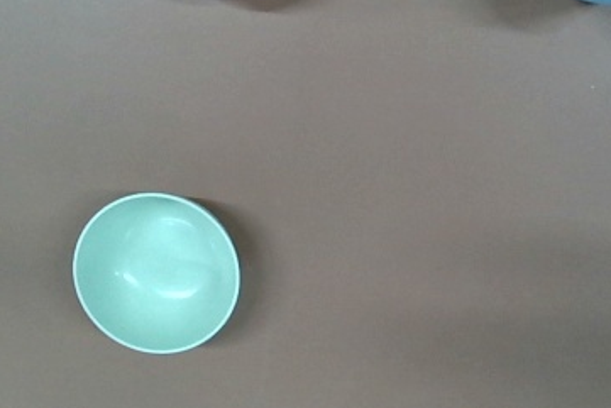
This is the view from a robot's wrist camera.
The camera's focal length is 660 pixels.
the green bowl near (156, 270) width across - 13.4 cm
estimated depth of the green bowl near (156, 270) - 57.6 cm
